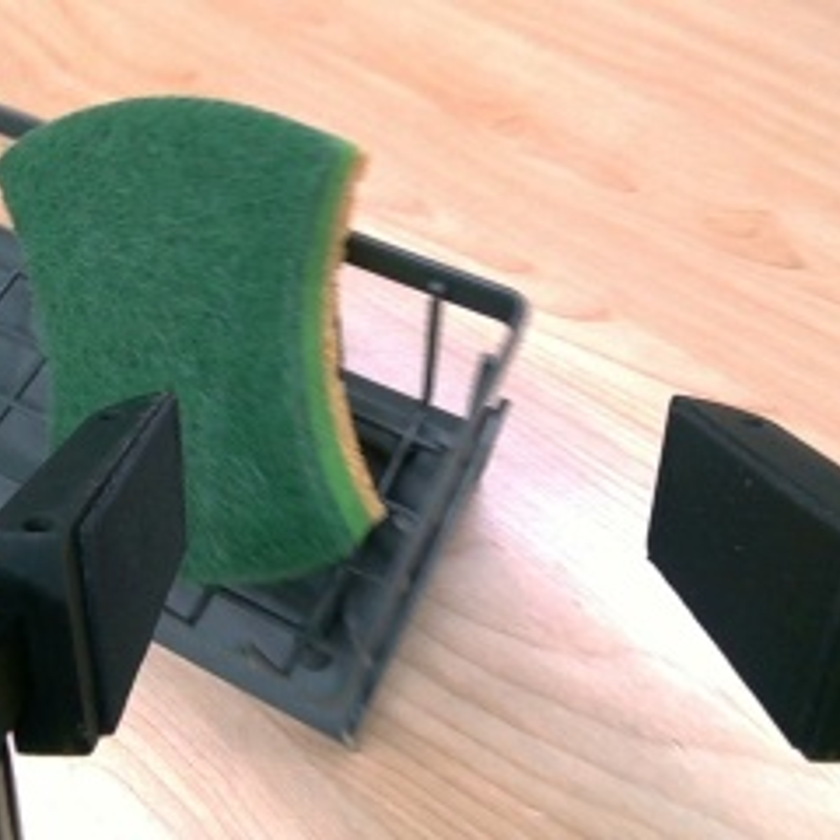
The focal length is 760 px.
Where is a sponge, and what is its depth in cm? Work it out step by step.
Location: (173, 194)
Endpoints: (174, 100), (203, 582)
Apparent size = sqrt((203 - 174)**2 + (582 - 100)**2) = 483 px
True size ~ 9.9 cm
Depth = focal length * true size / apparent size = 760 * 9.9 / 483 = 15.6 cm
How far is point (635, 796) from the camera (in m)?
0.208
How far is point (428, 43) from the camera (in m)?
0.338
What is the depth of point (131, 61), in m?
0.341
